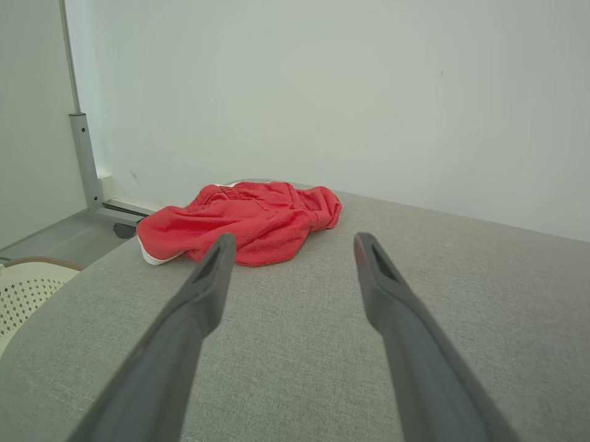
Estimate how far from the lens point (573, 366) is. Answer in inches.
9.0 in
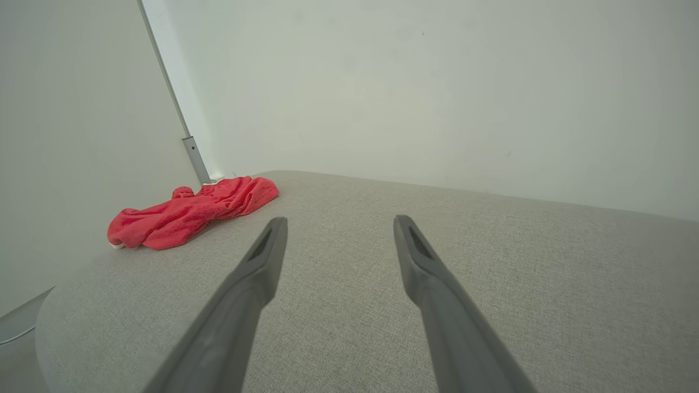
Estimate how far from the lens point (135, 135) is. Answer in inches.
36.9 in
